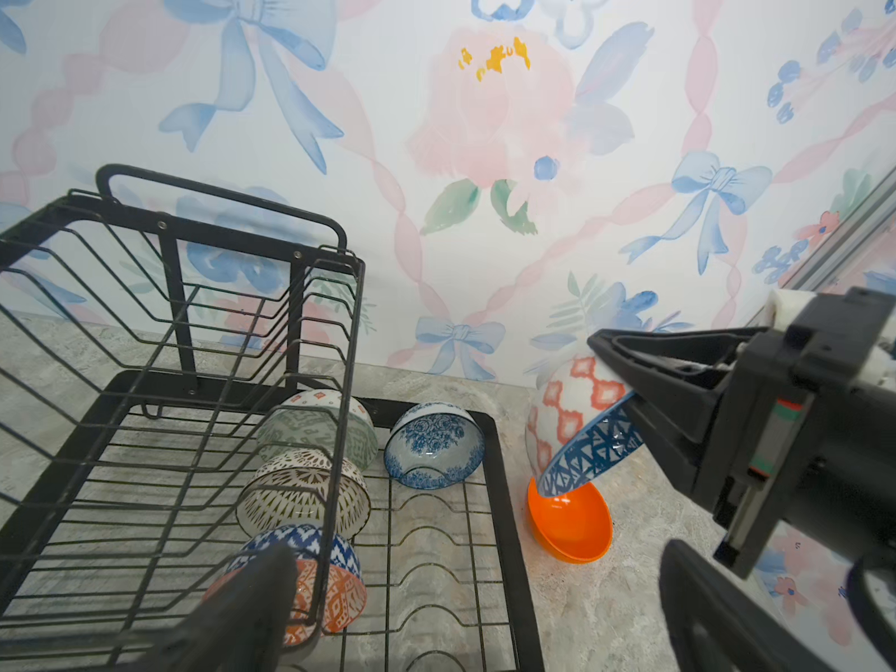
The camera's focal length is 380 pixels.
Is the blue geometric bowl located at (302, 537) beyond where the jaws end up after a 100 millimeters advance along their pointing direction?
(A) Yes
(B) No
(A) Yes
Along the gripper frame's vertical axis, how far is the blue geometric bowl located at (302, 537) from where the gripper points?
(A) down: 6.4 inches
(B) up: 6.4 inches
(A) down: 6.4 inches
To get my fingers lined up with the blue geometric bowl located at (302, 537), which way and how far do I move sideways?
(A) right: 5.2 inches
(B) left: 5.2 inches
(B) left: 5.2 inches
